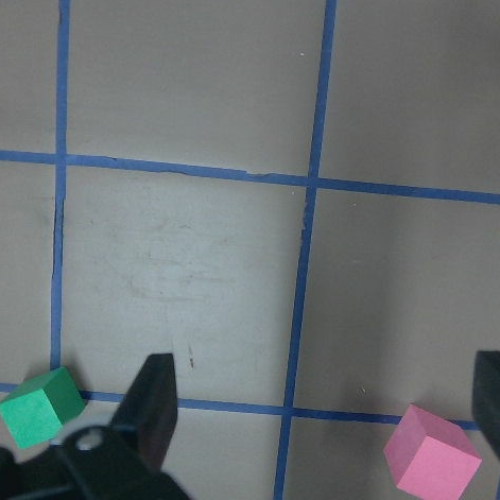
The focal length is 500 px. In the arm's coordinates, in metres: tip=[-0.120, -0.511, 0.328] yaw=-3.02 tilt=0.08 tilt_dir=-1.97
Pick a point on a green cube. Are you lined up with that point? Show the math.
Green cube: at (35, 410)
Spot straight below the gripper: (295, 236)
Offset right in the image ≈ -0.239 m
Offset up in the image ≈ -0.150 m
Image right, in the arm's axes = (cos(yaw), sin(yaw)) = (cos(-3.02), sin(-3.02)) = (-0.993, -0.121)
Image up, in the arm's axes = (-sin(yaw), cos(yaw)) = (0.121, -0.993)
Move = offset right · image right + offset up · image up = -0.239 · (-0.993, -0.121) + (-0.150) · (0.121, -0.993) = (0.219, 0.178) m
Goal = tip + move = (-0.120, -0.511) + (0.219, 0.178) = (0.099, -0.333) m
Length of the move = √(0.219² + 0.178²) = 0.282 m
Lined up (within 0.02 m)? 0.282 ≥ 0.02, so no
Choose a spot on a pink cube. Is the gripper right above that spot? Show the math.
Pink cube: at (433, 460)
Spot straight below the gripper: (295, 236)
Offset right in the image ≈ 0.126 m
Offset up in the image ≈ -0.207 m
Image right, in the arm's axes = (cos(yaw), sin(yaw)) = (cos(-3.02), sin(-3.02)) = (-0.993, -0.121)
Image up, in the arm's axes = (-sin(yaw), cos(yaw)) = (0.121, -0.993)
Move = offset right · image right + offset up · image up = 0.126 · (-0.993, -0.121) + (-0.207) · (0.121, -0.993) = (-0.150, 0.190) m
Goal = tip + move = (-0.120, -0.511) + (-0.150, 0.190) = (-0.270, -0.321) m
Length of the move = √((-0.150)² + 0.190²) = 0.242 m
Lined up (within 0.02 m)? 0.242 ≥ 0.02, so no
